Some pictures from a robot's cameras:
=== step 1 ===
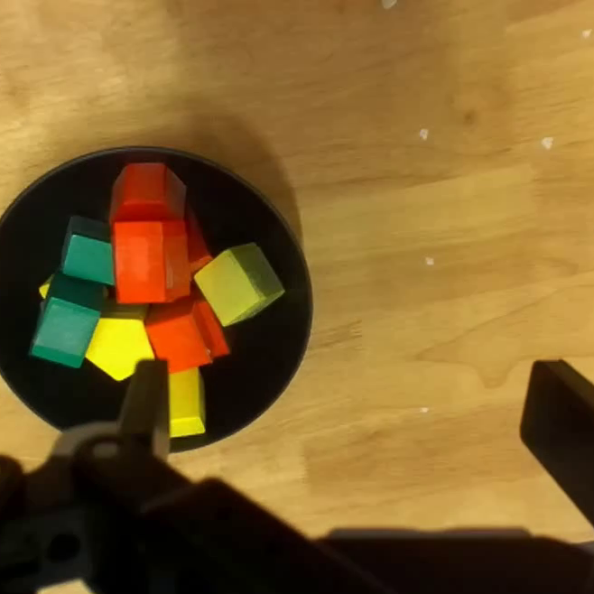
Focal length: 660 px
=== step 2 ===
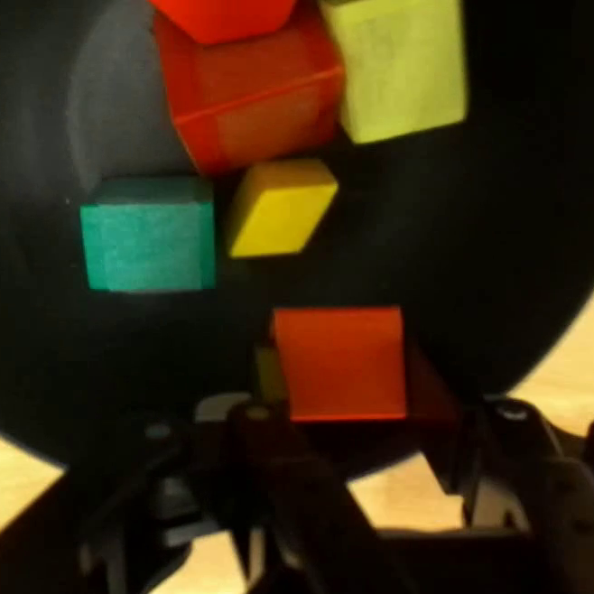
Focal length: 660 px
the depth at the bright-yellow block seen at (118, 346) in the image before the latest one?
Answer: 0.366 meters
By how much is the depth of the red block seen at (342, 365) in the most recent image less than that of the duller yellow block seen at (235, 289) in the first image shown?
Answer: 0.196 meters
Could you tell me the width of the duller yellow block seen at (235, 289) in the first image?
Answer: 0.040 meters
